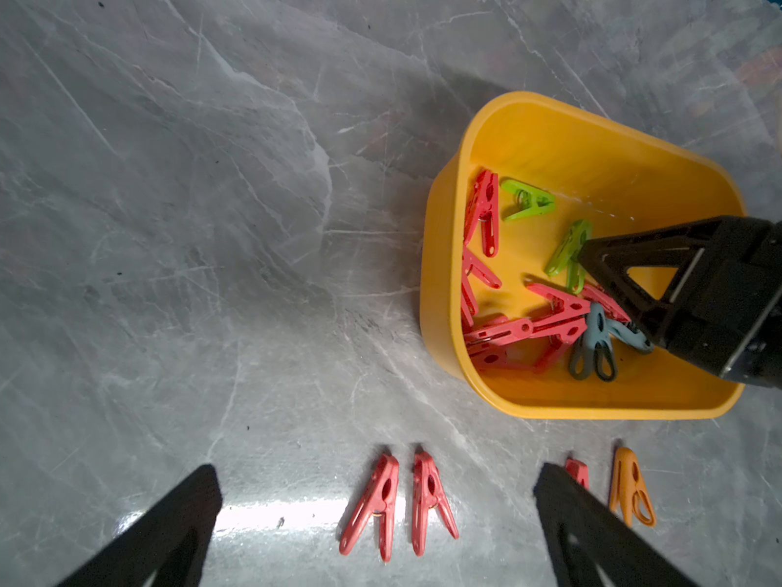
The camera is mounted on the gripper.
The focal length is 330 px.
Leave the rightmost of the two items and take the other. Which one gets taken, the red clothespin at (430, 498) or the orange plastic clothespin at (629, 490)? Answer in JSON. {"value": "the red clothespin"}
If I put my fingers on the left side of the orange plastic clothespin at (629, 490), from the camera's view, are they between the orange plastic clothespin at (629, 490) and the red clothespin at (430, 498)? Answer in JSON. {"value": "yes"}
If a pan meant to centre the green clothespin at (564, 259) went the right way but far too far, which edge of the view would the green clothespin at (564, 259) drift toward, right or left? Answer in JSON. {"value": "left"}
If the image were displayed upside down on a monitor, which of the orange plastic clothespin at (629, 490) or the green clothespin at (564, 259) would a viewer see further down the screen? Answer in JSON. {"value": "the green clothespin"}
